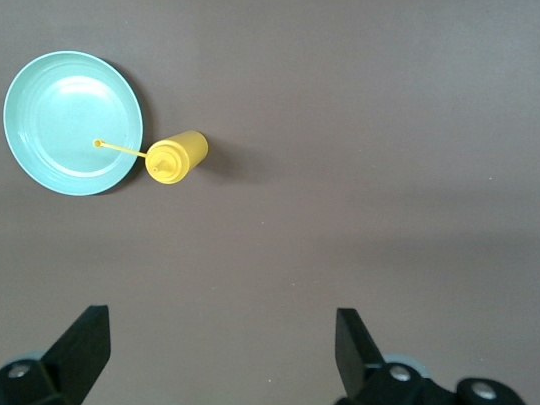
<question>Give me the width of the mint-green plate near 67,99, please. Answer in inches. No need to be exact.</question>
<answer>8 in or so.</answer>
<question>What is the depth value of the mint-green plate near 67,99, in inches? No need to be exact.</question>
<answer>21 in.</answer>
